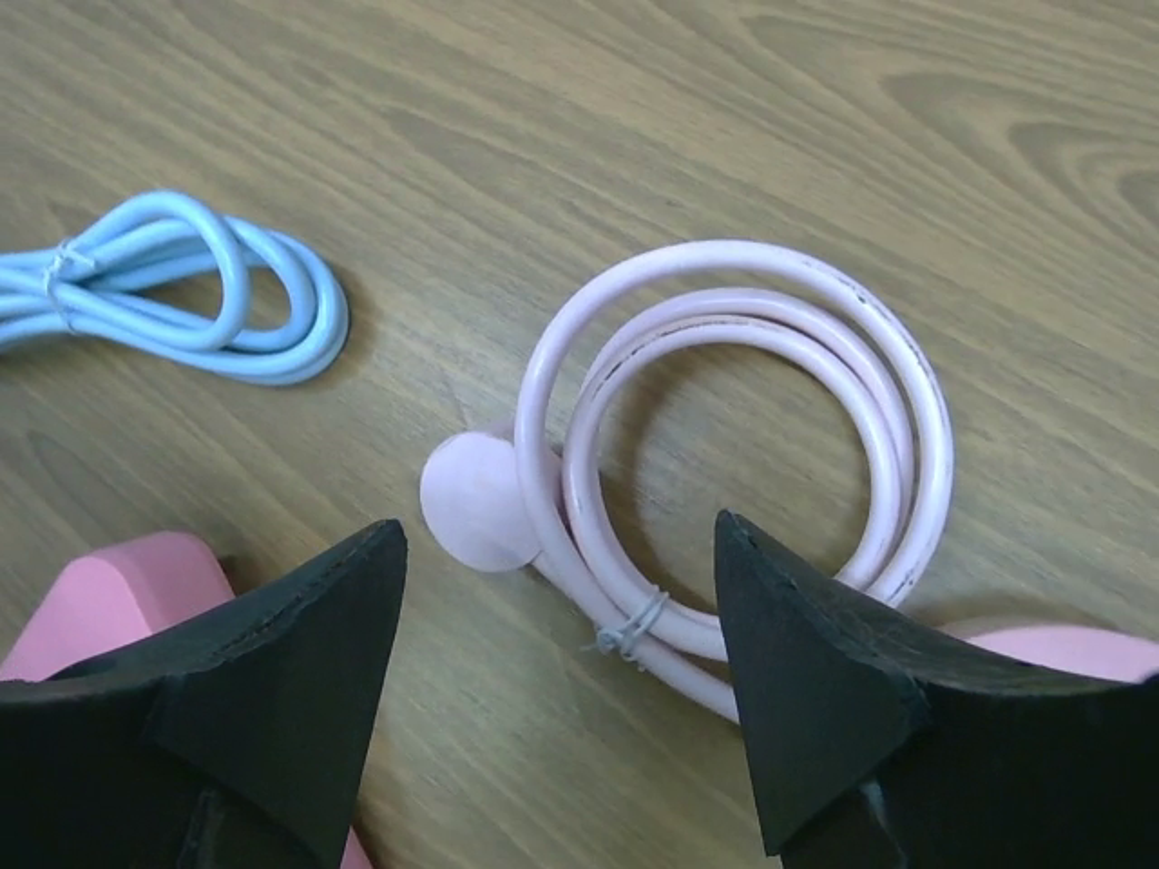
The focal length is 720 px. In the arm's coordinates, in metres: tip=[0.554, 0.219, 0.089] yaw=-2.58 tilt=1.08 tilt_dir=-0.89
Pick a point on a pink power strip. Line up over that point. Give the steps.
Pink power strip: at (134, 589)
Spot straight below the gripper: (578, 536)
Gap right in the image ≈ -0.114 m
Gap up in the image ≈ -0.011 m
Image right, in the arm's axes = (cos(yaw), sin(yaw)) = (cos(-2.58), sin(-2.58)) = (-0.846, -0.533)
Image up, in the arm's axes = (-sin(yaw), cos(yaw)) = (0.533, -0.846)
Move = gap right * image right + gap up * image up = -0.114 * (-0.846, -0.533) + (-0.011) * (0.533, -0.846) = (0.091, 0.070) m
New position = tip + move = (0.554, 0.219) + (0.091, 0.070) = (0.645, 0.289) m
Length of the move = sqrt(0.091^2 + 0.070^2) = 0.115 m
Already lined up (within 0.02 m)? 0.115 >= 0.02, so no
